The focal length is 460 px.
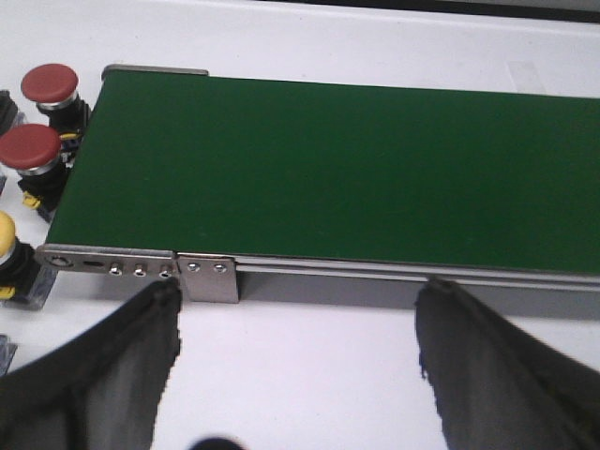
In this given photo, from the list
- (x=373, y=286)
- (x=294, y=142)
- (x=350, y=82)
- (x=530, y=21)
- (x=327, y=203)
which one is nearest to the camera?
(x=327, y=203)

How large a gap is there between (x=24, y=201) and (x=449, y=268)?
0.285 m

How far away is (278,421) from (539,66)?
43.2 centimetres

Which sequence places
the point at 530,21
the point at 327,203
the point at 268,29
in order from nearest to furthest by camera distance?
1. the point at 327,203
2. the point at 268,29
3. the point at 530,21

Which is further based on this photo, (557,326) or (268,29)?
(268,29)

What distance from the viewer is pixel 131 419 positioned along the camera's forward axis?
0.296 feet

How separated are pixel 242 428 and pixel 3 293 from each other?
16.9 centimetres

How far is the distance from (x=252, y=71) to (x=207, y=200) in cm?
20.9

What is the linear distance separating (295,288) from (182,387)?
0.327 ft

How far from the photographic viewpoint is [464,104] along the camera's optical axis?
0.348m

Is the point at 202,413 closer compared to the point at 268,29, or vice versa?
the point at 202,413

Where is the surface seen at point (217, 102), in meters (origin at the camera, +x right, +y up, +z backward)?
(-0.061, 0.074, -0.335)

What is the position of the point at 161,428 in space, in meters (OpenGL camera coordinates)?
(-0.085, -0.137, -0.282)

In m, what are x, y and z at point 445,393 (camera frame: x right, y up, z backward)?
(0.033, -0.043, -0.104)

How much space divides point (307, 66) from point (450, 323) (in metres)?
0.398

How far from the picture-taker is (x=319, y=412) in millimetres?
292

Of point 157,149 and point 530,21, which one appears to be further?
point 530,21

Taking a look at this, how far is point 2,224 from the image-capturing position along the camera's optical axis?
0.267 metres

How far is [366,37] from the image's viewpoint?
49.4cm

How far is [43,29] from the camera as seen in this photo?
470mm

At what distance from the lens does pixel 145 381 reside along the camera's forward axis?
0.096 m

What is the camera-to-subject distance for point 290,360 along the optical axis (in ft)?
1.011

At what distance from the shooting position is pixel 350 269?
0.282 m
